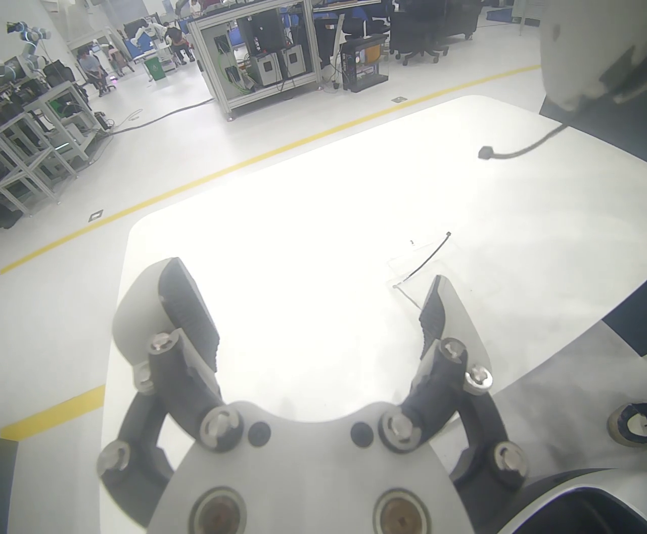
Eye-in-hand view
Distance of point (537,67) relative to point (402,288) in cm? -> Around 396.6 cm.
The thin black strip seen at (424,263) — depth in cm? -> 34.8 cm.
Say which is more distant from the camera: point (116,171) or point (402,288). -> Point (116,171) is the farther one.
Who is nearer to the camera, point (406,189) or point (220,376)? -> Point (220,376), I think.
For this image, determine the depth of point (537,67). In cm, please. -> Roughly 245.8 cm from the viewpoint.
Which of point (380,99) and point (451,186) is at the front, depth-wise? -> Going with point (451,186).
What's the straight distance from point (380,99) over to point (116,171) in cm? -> It's about 293.6 cm.
